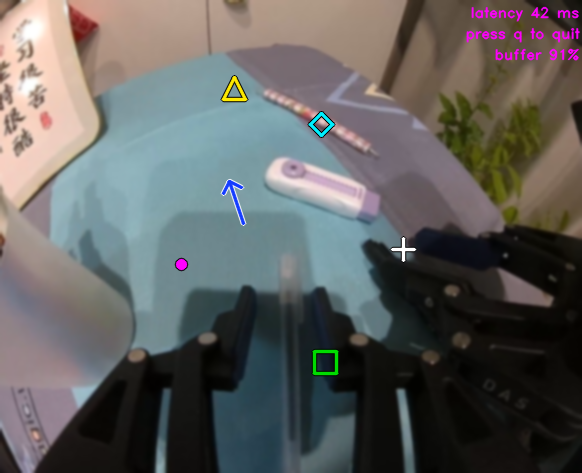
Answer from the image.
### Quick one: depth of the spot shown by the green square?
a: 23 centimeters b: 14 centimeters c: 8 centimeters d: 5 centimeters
c: 8 centimeters

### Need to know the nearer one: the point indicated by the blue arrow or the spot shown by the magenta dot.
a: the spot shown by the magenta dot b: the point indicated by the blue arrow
a: the spot shown by the magenta dot

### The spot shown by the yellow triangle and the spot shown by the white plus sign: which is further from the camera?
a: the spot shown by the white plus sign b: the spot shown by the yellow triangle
b: the spot shown by the yellow triangle

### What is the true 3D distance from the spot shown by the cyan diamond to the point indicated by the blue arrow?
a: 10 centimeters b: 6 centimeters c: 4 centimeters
a: 10 centimeters

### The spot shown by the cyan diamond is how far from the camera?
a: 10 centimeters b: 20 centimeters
b: 20 centimeters

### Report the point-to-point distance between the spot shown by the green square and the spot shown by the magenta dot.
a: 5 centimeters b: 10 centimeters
b: 10 centimeters

